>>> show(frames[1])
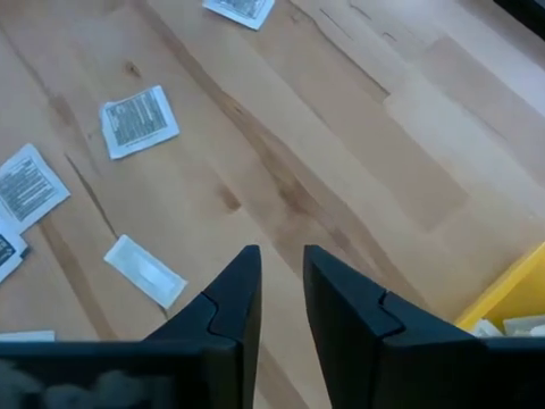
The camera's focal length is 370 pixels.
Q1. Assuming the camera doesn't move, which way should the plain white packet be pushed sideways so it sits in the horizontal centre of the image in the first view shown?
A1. right

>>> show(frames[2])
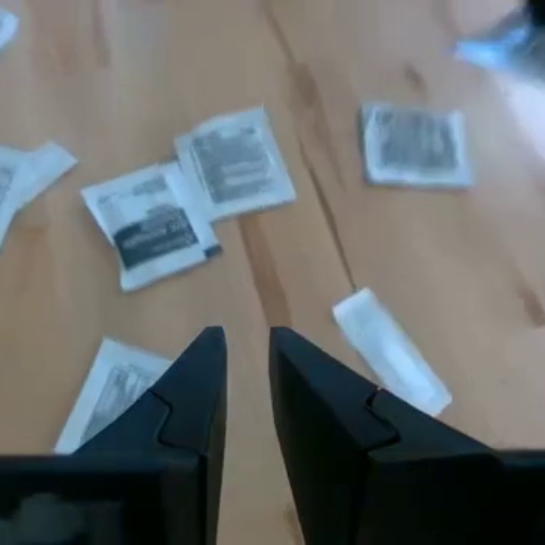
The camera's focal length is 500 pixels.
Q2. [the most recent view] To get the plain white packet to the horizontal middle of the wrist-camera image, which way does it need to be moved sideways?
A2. left

